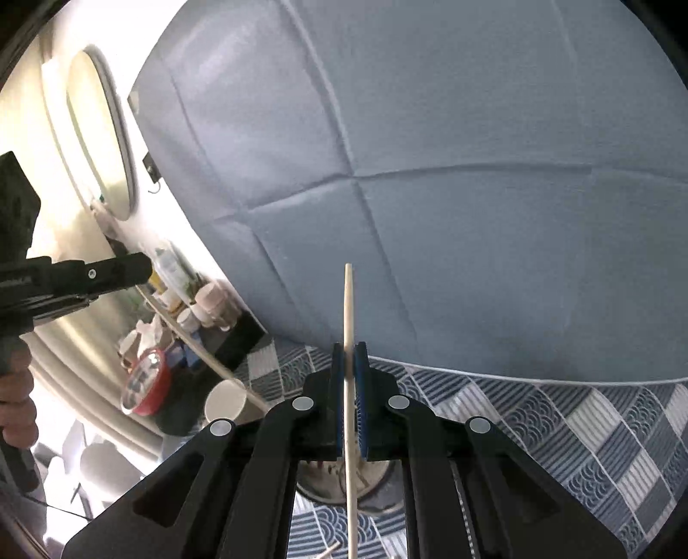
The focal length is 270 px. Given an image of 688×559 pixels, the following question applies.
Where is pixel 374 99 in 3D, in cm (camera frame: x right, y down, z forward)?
(2.4, -14.3, 16.6)

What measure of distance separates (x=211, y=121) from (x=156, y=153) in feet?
0.65

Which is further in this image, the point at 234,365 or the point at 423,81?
the point at 234,365

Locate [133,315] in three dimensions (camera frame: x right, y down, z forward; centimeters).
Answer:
(-81.2, 11.6, 78.3)

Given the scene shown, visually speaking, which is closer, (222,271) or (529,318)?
(529,318)

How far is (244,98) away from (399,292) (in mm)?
277

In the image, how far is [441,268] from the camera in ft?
0.82

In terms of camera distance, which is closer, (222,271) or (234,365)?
(222,271)

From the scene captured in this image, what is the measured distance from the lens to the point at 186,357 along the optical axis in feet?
1.72

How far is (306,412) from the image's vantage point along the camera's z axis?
0.07 metres

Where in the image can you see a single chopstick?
[349, 301]

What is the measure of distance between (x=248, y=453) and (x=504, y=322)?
0.28 m

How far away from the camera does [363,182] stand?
22.4cm

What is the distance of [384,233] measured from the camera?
0.25 meters

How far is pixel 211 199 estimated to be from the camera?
35.4 cm

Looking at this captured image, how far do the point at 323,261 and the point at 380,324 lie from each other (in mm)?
122

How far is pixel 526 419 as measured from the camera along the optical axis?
266mm

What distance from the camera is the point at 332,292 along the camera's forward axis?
14.44 inches
